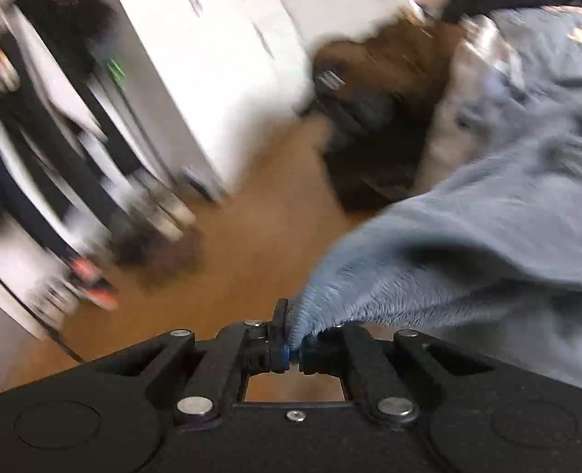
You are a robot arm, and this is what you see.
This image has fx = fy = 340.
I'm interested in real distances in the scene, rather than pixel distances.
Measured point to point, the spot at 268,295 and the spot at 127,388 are 100 centimetres apart.
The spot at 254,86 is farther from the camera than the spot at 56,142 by 72 centimetres.
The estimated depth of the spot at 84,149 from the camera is 118 centimetres.
